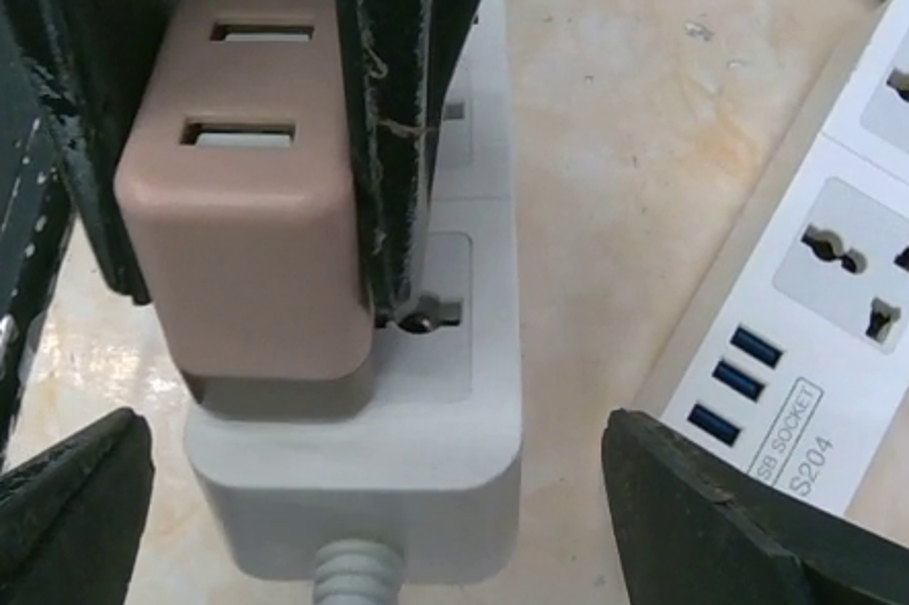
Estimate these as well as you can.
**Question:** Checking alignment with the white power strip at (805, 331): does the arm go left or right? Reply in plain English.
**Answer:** From what I can see, right.

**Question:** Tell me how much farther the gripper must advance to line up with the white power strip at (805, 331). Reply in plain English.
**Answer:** Something like 5.3 centimetres.

